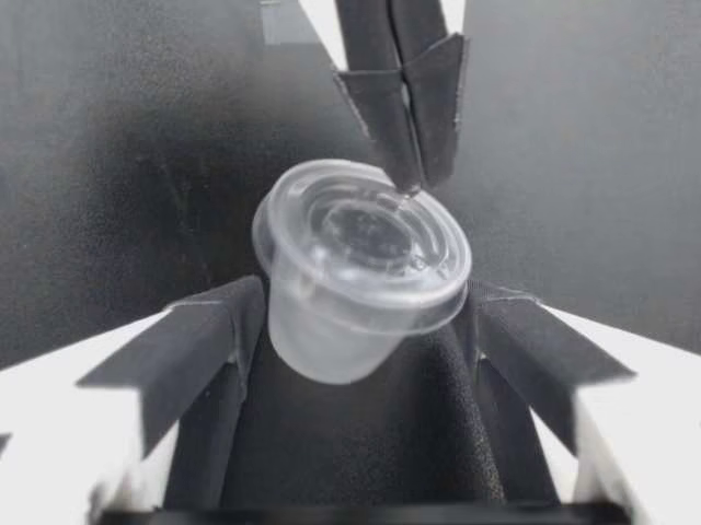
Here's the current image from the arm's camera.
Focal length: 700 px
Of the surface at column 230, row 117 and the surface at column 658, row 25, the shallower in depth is the surface at column 230, row 117.
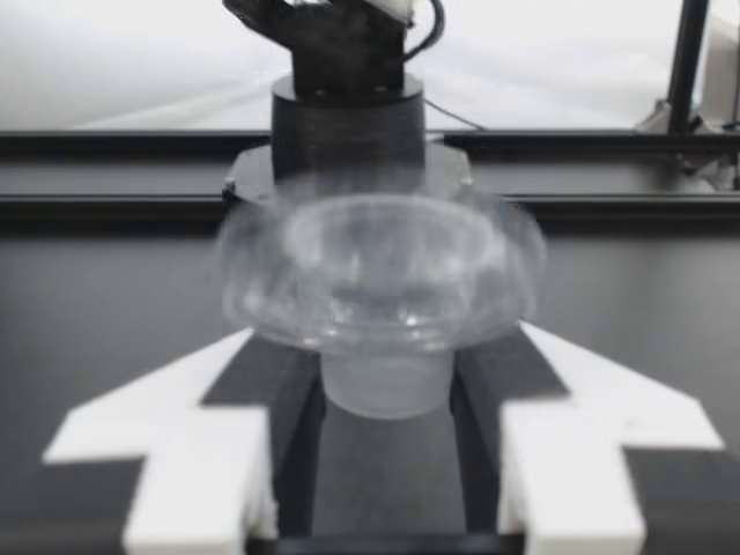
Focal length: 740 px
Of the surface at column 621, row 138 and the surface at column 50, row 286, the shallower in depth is the surface at column 50, row 286.
